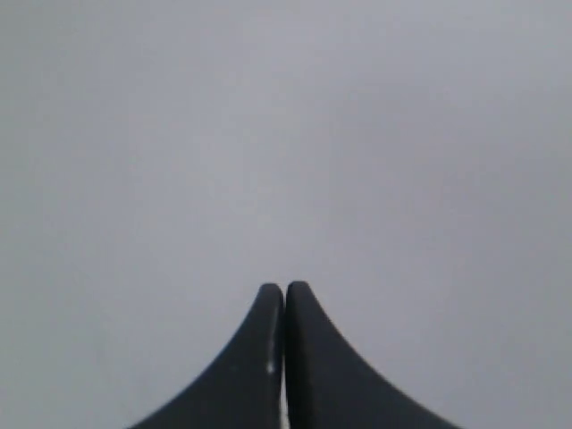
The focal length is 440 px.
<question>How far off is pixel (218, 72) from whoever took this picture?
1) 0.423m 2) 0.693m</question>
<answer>1</answer>
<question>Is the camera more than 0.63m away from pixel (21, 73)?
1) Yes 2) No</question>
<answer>2</answer>
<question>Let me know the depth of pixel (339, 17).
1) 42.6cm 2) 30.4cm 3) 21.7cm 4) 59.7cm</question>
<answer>1</answer>
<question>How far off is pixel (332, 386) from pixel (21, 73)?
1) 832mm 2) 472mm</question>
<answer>2</answer>
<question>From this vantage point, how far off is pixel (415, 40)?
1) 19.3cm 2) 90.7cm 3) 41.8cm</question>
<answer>3</answer>
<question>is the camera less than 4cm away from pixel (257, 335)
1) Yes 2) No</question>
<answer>2</answer>
